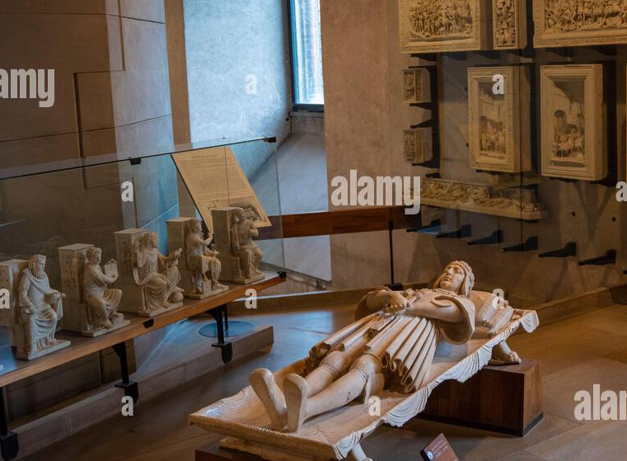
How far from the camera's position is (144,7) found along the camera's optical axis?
7.62 metres

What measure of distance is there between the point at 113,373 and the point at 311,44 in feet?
25.3

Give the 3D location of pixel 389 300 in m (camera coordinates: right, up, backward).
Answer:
(0.39, -0.36, -4.50)

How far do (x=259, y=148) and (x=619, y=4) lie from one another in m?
2.99

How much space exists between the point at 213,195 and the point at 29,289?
1.75 meters

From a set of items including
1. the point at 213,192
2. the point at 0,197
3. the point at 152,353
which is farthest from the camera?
the point at 152,353

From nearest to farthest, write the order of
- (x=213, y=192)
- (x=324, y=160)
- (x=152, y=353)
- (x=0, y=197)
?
(x=0, y=197) < (x=213, y=192) < (x=152, y=353) < (x=324, y=160)

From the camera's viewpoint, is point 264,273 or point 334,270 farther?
point 334,270

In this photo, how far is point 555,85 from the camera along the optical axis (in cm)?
735

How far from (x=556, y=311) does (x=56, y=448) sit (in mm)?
3926

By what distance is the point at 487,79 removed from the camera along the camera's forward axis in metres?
7.95

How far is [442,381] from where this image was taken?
455 centimetres

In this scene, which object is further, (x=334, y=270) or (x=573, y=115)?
(x=334, y=270)

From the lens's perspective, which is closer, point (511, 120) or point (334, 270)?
point (511, 120)

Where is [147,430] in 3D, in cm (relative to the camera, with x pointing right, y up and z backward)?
(-98, -118, -531)

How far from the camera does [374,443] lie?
4804 millimetres

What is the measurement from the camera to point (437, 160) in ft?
28.3

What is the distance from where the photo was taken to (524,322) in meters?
5.03

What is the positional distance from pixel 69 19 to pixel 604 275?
4919 millimetres

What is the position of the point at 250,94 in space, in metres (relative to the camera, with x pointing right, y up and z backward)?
(-0.94, 2.05, -13.41)

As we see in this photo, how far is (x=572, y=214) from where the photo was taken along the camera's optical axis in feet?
25.0

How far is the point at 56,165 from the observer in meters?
5.39

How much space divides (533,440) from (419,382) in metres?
0.98
